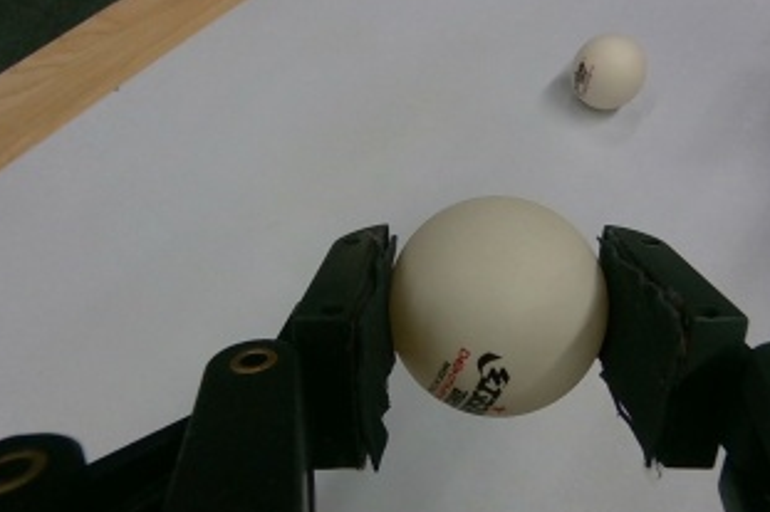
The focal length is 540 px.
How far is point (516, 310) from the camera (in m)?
0.075
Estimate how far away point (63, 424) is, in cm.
22.4
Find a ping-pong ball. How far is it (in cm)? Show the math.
Position in the image: (607, 70)
Opposite edges: (609, 35), (609, 110)
Size in the image = 110 − 35 = 75 px
True size ≈ 3.8 cm
Depth = focal length × true size ÷ size in the image = 540 × 3.8 ÷ 75 = 27.4 cm
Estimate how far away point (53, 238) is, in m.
0.267
